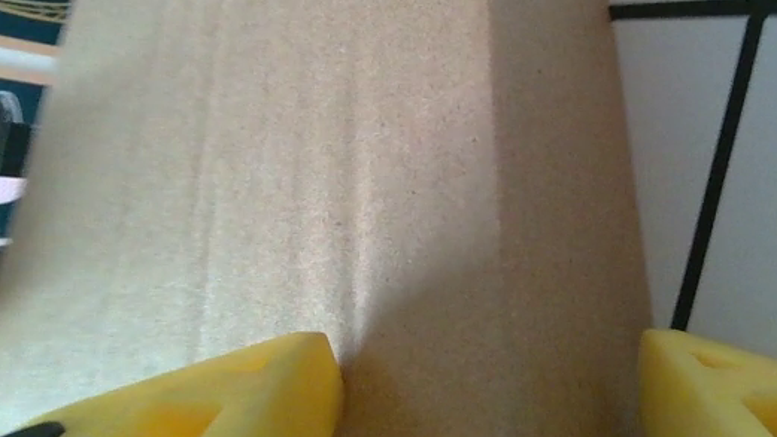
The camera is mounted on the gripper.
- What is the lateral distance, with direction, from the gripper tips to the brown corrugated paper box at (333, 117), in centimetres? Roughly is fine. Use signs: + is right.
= -3
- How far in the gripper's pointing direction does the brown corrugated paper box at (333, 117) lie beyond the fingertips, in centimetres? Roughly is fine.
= 4
